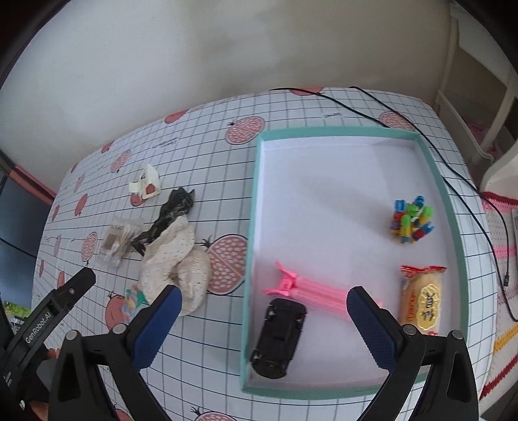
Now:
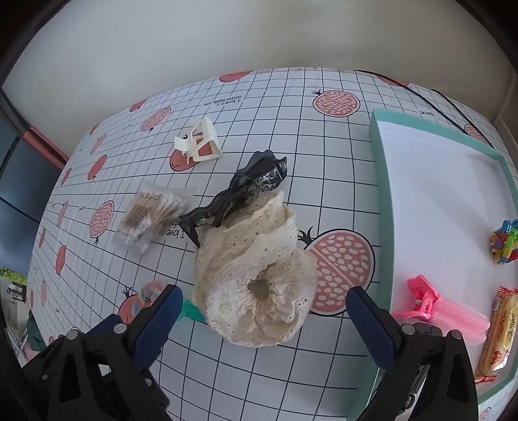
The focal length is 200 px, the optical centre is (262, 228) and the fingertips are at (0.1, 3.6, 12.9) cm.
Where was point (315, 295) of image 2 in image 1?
[210, 280]
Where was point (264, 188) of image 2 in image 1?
[179, 214]
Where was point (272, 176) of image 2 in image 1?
[182, 205]
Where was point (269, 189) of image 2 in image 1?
[183, 214]
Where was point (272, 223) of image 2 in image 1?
[171, 237]
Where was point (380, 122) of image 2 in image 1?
[270, 142]
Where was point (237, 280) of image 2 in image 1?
[154, 274]
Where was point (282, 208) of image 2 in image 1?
[180, 227]
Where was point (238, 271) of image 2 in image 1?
[153, 268]
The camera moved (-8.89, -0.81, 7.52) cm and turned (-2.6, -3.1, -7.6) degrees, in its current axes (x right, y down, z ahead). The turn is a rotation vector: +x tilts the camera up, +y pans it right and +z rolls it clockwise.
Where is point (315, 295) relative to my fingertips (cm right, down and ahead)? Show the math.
Match in image 1: (210, 280)
Lens distortion: too large to triangulate
Estimated depth ≈ 13.1 cm
Right of the camera ≈ 3.7 cm
Down from the camera ≈ 4.7 cm
Offset = (right, down, depth) - fingertips = (3.7, 4.7, 13.1) - (0.1, 3.6, 12.9) = (3.6, 1.1, 0.2) cm
Is that point where the fingertips would close? maybe
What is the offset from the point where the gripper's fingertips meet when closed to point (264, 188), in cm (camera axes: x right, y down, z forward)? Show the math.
Match in image 1: (179, 214)
Lens distortion: too large to triangulate
Estimated depth ≈ 15.7 cm
Right of the camera = (x - centre x) · depth / focal length = (264 - 262) · 15.7 / 200 = 0.2 cm
Down from the camera = (y - centre y) · depth / focal length = (188 - 228) · 15.7 / 200 = -3.1 cm
Offset = (right, down, depth) - fingertips = (0.2, -3.1, 15.7) - (0.1, 3.6, 12.9) = (0.1, -6.7, 2.8) cm
Is that point where the fingertips would close? no
